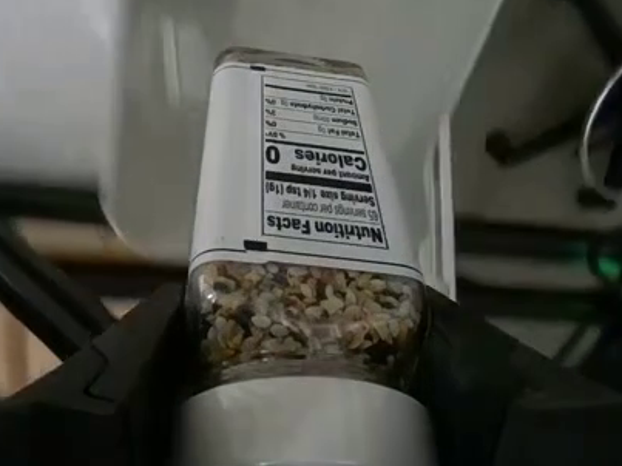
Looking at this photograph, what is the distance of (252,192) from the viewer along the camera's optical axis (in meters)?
0.093

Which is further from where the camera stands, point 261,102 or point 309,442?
point 261,102

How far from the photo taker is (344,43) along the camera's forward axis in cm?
25.1

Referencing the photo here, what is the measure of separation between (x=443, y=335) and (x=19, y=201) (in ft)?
0.818

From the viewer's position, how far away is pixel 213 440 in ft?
0.225

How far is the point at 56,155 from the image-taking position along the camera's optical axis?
25.1 cm

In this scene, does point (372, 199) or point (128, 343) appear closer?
point (128, 343)

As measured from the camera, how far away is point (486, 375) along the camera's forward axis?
0.231ft

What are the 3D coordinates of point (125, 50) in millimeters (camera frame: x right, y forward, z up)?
(-89, 229, 88)

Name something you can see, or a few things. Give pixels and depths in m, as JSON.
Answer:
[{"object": "white-lidded jar", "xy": [303, 249], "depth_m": 0.087}]

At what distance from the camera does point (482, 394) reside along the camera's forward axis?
7.0 cm

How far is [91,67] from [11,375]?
0.236 m

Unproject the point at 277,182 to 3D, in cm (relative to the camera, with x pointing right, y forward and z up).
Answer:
(-0.7, 9.6, 1.0)

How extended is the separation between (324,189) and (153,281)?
23.0 cm

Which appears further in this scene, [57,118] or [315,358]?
[57,118]

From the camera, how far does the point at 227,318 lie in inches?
3.01

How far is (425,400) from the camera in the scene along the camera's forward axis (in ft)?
0.277

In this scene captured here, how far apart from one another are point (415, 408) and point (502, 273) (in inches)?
12.71
